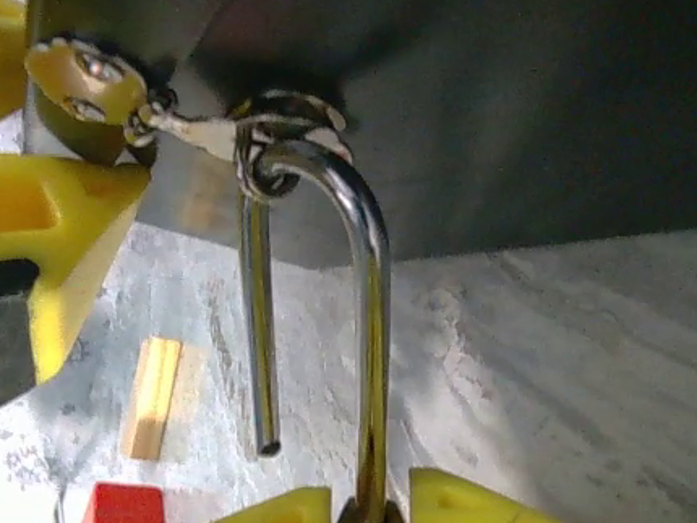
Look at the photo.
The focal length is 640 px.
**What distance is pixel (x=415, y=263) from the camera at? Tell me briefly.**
Pixel (x=415, y=263) lies at roughly 0.149 m from the camera.

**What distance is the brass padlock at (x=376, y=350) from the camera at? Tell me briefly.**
The brass padlock at (x=376, y=350) lies at roughly 0.085 m from the camera.

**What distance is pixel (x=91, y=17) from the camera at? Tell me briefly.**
Pixel (x=91, y=17) lies at roughly 0.071 m from the camera.

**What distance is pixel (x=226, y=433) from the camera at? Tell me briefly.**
Pixel (x=226, y=433) lies at roughly 0.235 m from the camera.

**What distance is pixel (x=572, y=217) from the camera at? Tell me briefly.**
Pixel (x=572, y=217) lies at roughly 0.097 m from the camera.

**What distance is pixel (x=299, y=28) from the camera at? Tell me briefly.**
Pixel (x=299, y=28) lies at roughly 0.068 m from the camera.

